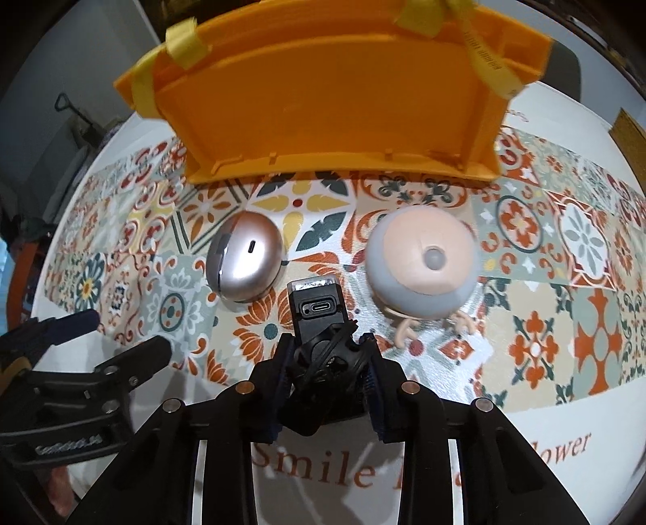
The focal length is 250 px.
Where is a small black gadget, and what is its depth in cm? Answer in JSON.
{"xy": [319, 323], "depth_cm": 11.2}
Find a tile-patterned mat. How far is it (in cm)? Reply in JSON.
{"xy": [537, 283], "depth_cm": 13.6}
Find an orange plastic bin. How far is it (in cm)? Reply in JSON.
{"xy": [331, 105], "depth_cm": 13.5}
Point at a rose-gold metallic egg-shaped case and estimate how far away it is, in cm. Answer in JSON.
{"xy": [244, 259], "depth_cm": 14.5}
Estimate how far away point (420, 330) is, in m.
0.142
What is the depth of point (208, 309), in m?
0.168
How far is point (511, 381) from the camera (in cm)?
11.9
